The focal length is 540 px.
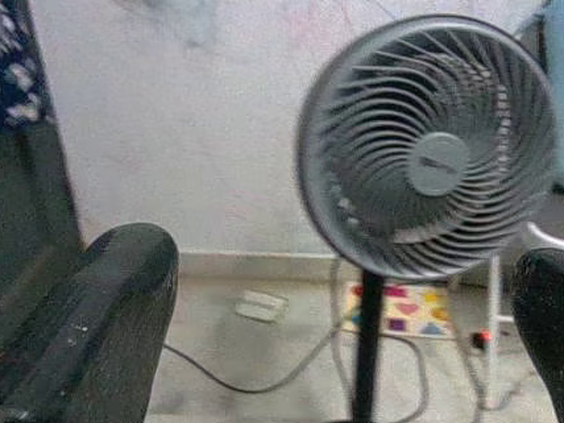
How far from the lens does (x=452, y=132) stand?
50.5 centimetres

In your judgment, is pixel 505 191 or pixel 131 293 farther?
pixel 505 191

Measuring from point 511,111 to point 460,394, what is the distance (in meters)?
0.71

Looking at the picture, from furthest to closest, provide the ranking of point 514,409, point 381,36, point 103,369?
point 514,409, point 381,36, point 103,369

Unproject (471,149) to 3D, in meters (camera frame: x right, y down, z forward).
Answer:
(0.183, -0.060, 0.514)

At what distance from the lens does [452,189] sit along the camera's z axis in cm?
51.3

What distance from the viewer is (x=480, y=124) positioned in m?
0.51

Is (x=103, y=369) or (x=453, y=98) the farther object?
(x=453, y=98)

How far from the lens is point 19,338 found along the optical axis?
0.07 metres

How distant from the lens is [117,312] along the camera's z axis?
2.74 inches

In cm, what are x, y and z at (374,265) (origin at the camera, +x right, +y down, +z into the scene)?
(9.3, 5.5, 53.4)

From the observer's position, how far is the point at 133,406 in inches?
3.17

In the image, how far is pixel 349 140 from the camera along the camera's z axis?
502 millimetres

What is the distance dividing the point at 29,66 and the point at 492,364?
1.01 m

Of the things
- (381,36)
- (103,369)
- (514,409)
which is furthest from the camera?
(514,409)

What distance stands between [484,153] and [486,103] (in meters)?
0.05

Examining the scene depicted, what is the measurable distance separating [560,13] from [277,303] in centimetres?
85.4

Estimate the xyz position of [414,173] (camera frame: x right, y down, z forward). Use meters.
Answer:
(0.125, -0.036, 0.505)

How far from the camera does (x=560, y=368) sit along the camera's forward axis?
82mm

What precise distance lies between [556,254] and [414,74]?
0.42 metres

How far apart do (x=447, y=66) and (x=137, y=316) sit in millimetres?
469

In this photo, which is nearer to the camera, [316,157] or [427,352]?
[316,157]

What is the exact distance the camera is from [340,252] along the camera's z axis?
1.721ft
